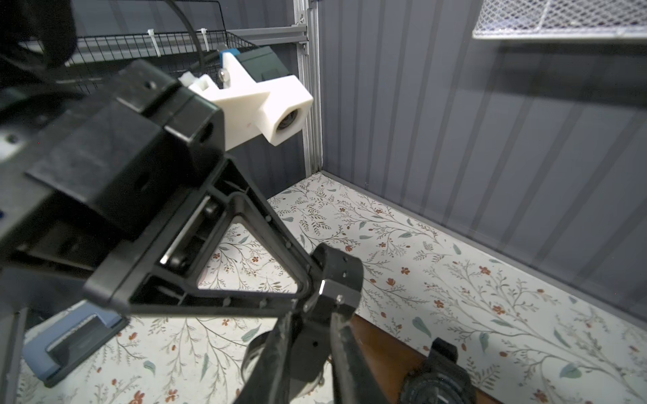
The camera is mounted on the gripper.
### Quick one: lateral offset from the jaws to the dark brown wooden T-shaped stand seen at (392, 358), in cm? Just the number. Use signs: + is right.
6.6

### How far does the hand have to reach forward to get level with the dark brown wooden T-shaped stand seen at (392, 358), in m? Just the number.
0.054

